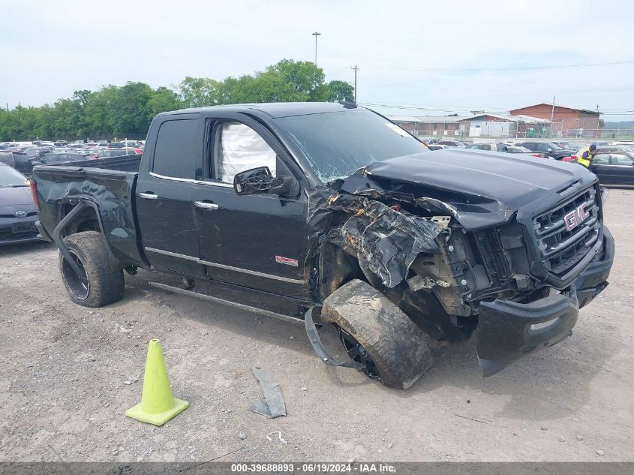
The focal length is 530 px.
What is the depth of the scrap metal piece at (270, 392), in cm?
379.7
